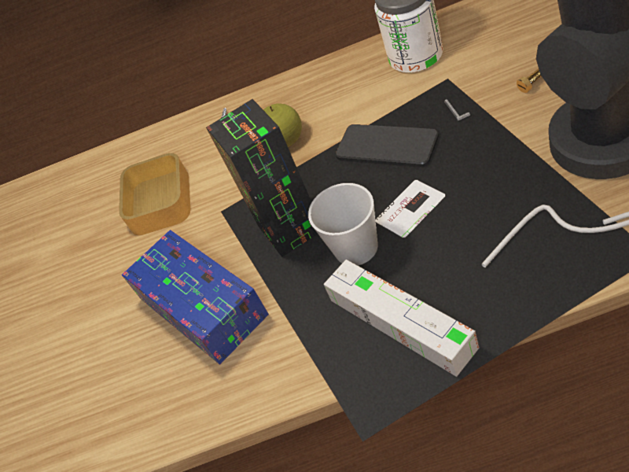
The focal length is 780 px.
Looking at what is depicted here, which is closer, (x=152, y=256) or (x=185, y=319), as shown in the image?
(x=185, y=319)

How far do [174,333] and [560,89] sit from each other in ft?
1.877

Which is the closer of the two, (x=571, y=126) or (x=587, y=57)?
(x=587, y=57)

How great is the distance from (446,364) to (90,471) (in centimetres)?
44.0

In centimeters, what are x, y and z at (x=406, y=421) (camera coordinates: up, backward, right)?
(-35.9, -151.6, 17.9)

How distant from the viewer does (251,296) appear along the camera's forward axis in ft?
3.157

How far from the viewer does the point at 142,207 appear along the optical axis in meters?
1.193

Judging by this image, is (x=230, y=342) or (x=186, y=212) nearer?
(x=230, y=342)

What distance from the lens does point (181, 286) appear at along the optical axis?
3.255ft

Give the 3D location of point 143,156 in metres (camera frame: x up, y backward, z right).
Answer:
(0.130, -1.274, -0.279)

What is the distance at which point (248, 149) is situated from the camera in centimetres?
91.5

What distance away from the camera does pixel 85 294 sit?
3.664 ft

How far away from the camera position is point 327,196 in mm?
999

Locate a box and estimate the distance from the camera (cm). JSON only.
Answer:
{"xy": [402, 317], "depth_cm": 89.7}

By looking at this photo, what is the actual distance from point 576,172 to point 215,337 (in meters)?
0.499

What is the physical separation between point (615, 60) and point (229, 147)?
44.0 centimetres

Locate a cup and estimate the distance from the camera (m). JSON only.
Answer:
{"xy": [343, 216], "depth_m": 1.026}

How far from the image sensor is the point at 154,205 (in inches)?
46.76

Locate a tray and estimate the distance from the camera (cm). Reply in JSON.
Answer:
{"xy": [154, 193], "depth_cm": 120.4}

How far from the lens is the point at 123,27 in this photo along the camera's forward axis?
8.927ft
